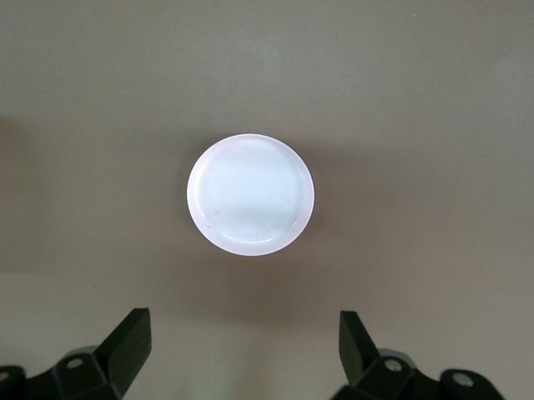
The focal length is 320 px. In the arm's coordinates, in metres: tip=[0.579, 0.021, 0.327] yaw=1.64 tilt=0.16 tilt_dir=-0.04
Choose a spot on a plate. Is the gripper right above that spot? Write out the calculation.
Plate: at (251, 195)
Spot straight below the gripper: (263, 181)
Error right in the picture ≈ -0.017 m
Error up in the picture ≈ -0.020 m
Picture right, in the arm's axes = (cos(yaw), sin(yaw)) = (cos(1.64), sin(1.64)) = (-0.069, 0.998)
Picture up, in the arm's axes = (-sin(yaw), cos(yaw)) = (-0.998, -0.069)
Move = error right * picture right + error up * picture up = -0.017 * (-0.069, 0.998) + (-0.020) * (-0.998, -0.069) = (0.021, -0.016) m
Goal = tip + move = (0.579, 0.021) + (0.021, -0.016) = (0.600, 0.005) m
Length of the move = sqrt(0.021^2 + (-0.016)^2) = 0.026 m
Lined up (within 0.02 m)? 0.026 >= 0.02, so no
